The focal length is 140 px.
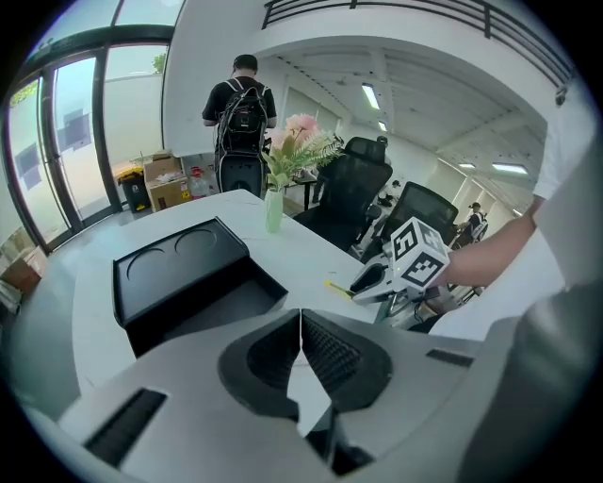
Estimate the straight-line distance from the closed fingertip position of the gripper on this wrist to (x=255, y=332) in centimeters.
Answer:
5.6

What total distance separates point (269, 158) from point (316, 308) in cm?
34.2

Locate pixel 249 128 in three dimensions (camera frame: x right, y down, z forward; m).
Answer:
(-0.402, -0.864, 0.895)

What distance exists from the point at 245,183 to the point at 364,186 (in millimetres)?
995

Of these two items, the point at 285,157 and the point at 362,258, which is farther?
the point at 362,258

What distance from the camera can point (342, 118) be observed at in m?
4.211

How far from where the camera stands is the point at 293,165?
30.3cm

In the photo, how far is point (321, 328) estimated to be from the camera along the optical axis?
75 mm

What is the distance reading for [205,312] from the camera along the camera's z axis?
20.8 cm

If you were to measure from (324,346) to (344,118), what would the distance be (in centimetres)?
646.1

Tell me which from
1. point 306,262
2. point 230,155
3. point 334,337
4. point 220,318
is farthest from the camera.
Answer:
point 230,155

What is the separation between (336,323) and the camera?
0.076 m

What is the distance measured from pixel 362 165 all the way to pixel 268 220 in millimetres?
1069

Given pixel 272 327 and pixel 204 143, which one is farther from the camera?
pixel 204 143

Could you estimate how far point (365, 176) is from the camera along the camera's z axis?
42.48 inches

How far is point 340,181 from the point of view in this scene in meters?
1.219

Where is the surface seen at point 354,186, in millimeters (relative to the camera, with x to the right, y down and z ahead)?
(465, -475, 1154)

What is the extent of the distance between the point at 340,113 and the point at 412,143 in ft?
8.838

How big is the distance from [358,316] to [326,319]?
0.791ft

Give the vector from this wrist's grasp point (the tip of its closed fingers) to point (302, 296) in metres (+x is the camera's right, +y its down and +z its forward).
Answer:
(-0.005, 0.064, 0.176)

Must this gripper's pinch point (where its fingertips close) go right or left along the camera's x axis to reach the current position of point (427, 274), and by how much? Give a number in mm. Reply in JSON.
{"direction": "right", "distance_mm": 179}

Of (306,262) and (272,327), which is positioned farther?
(306,262)

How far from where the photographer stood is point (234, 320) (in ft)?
0.703

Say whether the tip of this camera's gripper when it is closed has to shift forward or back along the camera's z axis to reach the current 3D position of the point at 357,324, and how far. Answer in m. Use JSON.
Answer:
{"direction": "back", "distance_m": 0.038}

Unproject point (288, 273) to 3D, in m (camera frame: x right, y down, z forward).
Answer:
(-0.029, 0.076, 0.326)

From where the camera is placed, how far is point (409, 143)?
3570 mm

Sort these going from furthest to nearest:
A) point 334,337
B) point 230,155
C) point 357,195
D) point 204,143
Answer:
point 204,143
point 357,195
point 230,155
point 334,337
